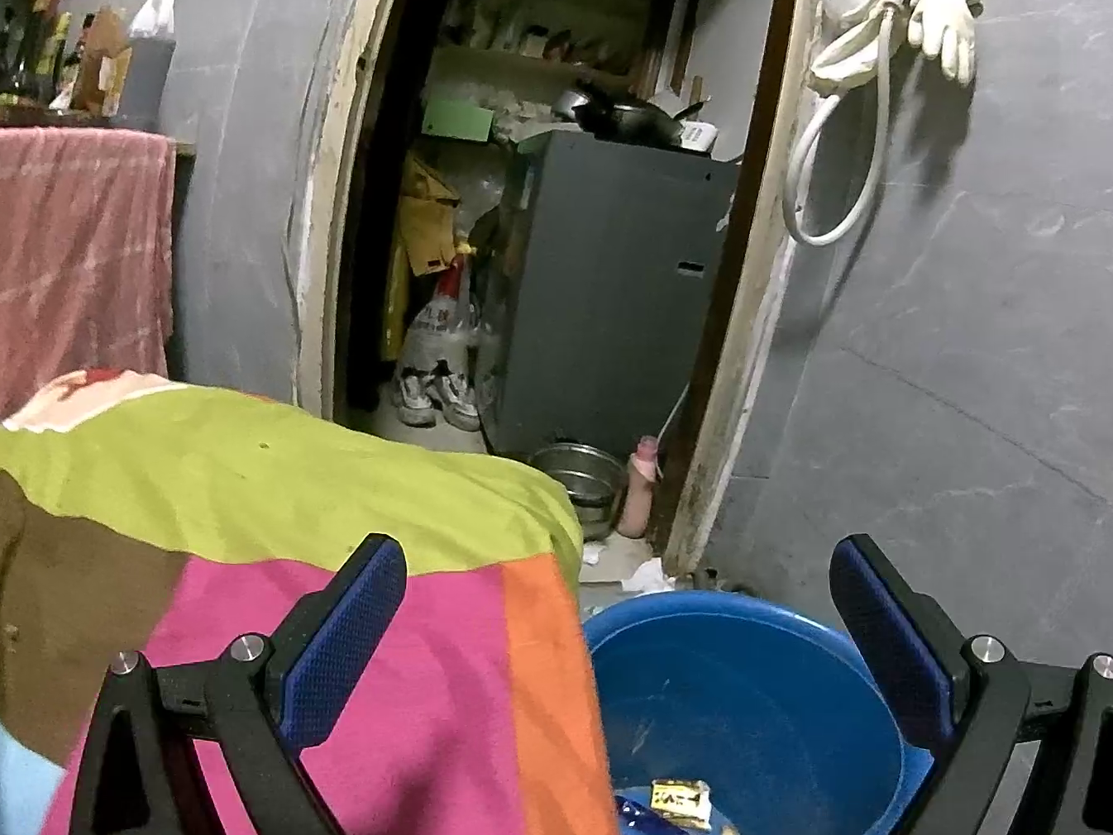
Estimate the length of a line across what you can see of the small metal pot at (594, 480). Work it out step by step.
Physical size ≈ 21.6 cm
Edge pixels: (561, 442), (616, 518)
Apparent size = √((616 − 561)² + (518 − 442)²) = 94 px
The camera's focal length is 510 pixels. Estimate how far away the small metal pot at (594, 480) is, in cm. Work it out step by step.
Distance from the camera = focal length × physical size / apparent size = 510 × 21.6 / 94 = 117.2 cm
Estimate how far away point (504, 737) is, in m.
0.15
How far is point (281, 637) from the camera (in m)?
0.07
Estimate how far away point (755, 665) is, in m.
0.39
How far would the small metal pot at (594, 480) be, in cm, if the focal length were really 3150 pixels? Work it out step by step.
Distance from the camera = focal length × physical size / apparent size = 3150 × 21.6 / 94 = 723.8 cm
